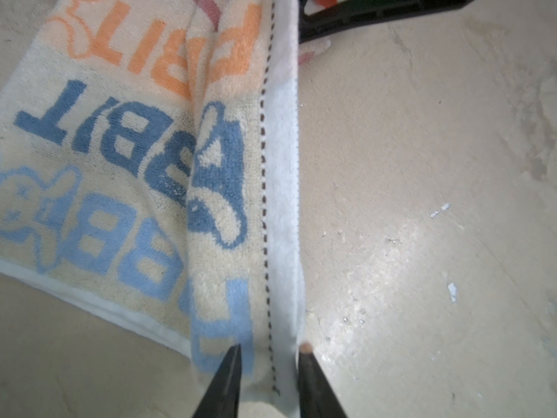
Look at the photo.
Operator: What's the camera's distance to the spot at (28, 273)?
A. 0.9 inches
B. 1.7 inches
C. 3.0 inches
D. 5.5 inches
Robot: D. 5.5 inches
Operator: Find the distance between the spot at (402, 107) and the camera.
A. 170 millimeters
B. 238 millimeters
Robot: A. 170 millimeters
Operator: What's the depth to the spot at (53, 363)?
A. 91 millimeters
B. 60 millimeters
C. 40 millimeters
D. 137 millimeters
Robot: D. 137 millimeters
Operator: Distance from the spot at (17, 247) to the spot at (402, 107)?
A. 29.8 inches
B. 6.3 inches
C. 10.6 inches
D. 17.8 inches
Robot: C. 10.6 inches
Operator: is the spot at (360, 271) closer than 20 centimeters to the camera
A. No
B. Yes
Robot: B. Yes
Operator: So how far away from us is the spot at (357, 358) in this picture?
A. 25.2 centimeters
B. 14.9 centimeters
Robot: B. 14.9 centimeters
